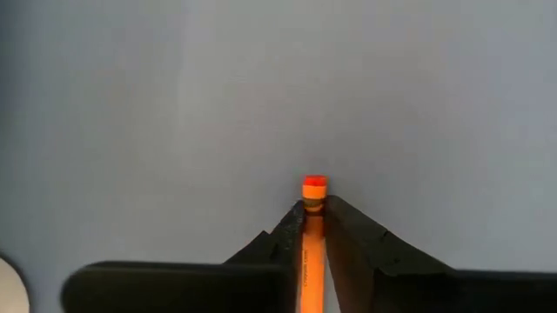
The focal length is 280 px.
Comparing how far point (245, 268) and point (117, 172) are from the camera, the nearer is point (245, 268).
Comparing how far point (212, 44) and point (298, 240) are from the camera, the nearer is point (298, 240).
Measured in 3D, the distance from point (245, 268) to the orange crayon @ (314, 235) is 7.0 centimetres.
